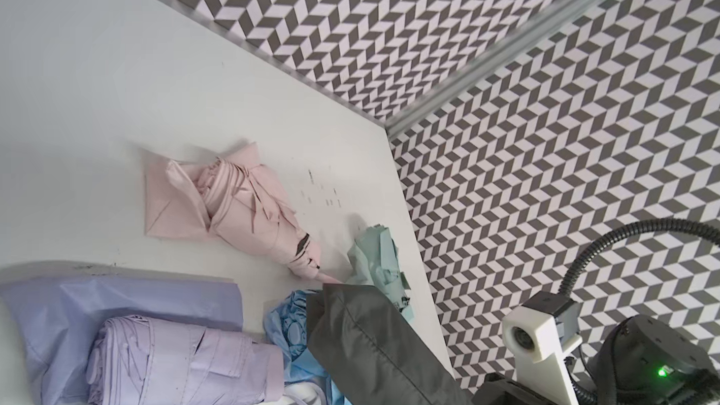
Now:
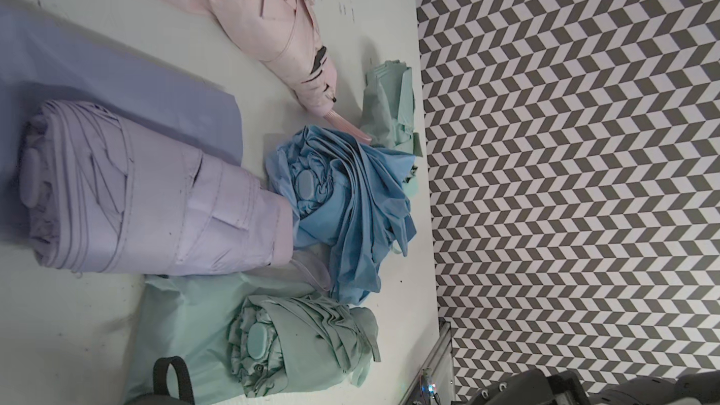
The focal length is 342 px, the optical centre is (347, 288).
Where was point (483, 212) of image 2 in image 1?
[498, 327]
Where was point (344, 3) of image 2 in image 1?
[329, 197]
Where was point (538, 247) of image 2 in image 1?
hidden
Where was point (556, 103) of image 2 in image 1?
[535, 225]
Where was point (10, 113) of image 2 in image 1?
[88, 330]
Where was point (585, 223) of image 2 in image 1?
[600, 323]
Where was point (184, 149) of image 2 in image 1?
[191, 329]
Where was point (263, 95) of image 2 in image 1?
[265, 275]
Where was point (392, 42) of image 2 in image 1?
[376, 211]
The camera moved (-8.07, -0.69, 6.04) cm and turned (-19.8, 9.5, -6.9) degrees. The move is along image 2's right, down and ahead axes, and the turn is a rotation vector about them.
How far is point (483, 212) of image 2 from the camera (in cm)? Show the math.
Match in image 1: (498, 327)
Lens distortion: small
Corrected for the turn = (498, 327) rotated by (19.8, -9.5, 6.9) degrees = (437, 222)
Disparity in x = 437 - 483 = -46 px
Pixels from centre = 437 - 347 = 90 px
Depth = (focal length * move right - pixels from centre * move ahead) / disparity = (342 * (-8.07) - 90 * 6.04) / (-46) = (-2759.94 - 543.6) / (-46) = -3303.54 / (-46) = 71.8 cm
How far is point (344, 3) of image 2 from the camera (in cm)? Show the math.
Match in image 1: (329, 197)
Lens distortion: small, but non-square pixels can throw off triangulation
Depth by eye: about 40.1 cm
